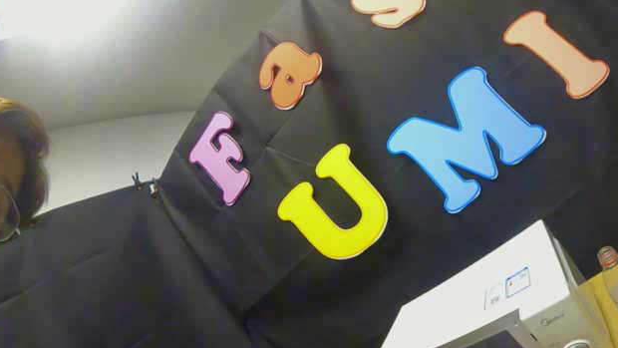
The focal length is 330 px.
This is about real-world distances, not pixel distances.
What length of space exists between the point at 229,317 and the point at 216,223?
42.5 cm

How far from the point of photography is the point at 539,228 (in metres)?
0.465

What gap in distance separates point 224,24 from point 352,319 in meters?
2.313

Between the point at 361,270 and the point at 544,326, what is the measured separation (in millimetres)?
619

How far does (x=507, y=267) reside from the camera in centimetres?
44.3

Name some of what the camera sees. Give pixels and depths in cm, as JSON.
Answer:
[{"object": "microwave", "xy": [520, 300], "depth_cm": 33.1}]

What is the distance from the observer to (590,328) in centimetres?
24.4

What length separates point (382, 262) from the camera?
2.759 ft

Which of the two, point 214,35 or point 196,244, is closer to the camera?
point 196,244

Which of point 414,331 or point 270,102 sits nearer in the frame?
point 414,331

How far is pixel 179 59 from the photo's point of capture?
2174mm

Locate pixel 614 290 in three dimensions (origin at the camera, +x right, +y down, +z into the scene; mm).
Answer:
(444, 169, 275)

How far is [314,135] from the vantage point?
948 millimetres

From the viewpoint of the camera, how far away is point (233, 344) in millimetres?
1095

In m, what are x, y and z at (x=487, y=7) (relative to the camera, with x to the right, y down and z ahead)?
(0.428, -0.546, 0.654)

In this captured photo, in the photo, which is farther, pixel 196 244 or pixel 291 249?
pixel 196 244

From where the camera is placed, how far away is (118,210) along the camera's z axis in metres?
1.283

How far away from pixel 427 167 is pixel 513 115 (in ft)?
0.881
